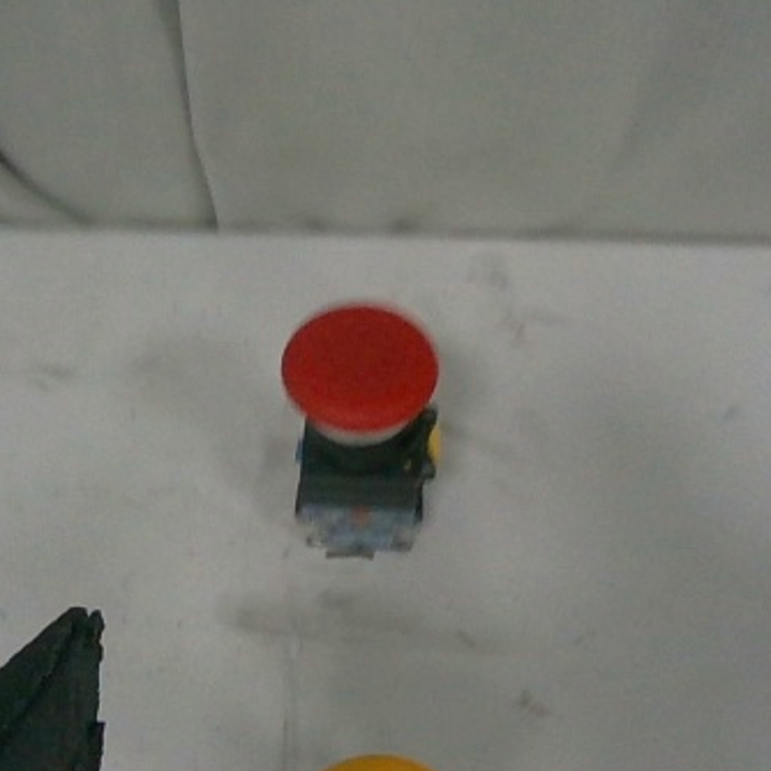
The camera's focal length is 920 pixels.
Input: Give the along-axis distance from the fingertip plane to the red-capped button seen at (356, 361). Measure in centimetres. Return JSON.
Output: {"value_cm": 12.3}
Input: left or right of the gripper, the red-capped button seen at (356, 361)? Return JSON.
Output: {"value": "left"}
